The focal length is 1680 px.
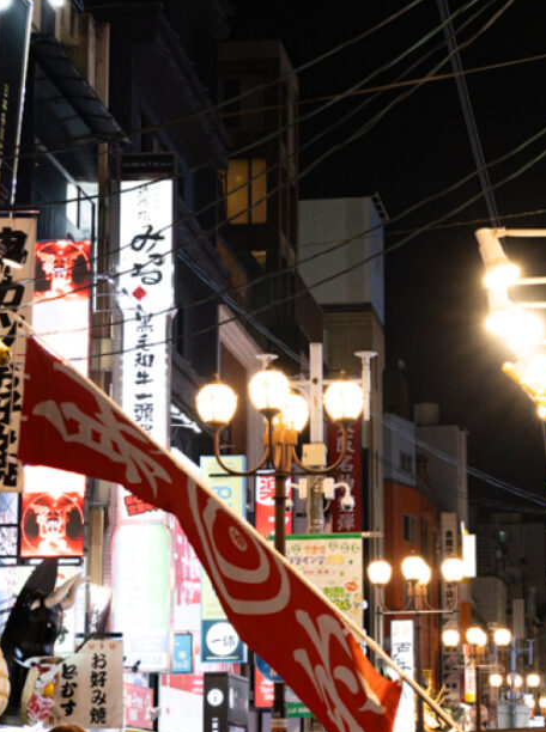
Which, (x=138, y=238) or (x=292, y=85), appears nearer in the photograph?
(x=138, y=238)

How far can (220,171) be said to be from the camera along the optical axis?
59925mm

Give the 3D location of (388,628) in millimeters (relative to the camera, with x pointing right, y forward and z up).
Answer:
(4903, 71076, -11155)

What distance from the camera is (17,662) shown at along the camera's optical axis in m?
30.0

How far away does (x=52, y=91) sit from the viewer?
126 ft

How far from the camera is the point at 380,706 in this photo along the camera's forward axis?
26.7 ft

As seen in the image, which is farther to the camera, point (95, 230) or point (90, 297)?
point (95, 230)

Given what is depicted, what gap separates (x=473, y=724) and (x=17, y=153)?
49247 millimetres

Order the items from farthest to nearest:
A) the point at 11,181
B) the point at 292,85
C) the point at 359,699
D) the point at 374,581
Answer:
the point at 292,85 > the point at 374,581 > the point at 11,181 > the point at 359,699

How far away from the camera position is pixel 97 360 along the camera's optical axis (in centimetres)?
3873

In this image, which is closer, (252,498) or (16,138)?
(16,138)

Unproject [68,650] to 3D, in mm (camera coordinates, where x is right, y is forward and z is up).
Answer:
(-4162, 34393, -5803)

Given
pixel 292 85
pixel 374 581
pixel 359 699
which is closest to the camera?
pixel 359 699

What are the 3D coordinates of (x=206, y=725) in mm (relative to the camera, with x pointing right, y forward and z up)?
(-1547, 39153, -8386)

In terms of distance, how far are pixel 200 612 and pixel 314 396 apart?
285 inches

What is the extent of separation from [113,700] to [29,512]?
3780 millimetres

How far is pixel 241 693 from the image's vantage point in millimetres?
53873

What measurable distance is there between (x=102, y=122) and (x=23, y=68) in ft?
36.5

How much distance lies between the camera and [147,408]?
36392 mm

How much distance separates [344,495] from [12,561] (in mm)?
17493

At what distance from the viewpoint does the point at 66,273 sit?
31078 millimetres

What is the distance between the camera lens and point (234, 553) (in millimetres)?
8402

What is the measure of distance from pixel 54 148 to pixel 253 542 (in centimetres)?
3203
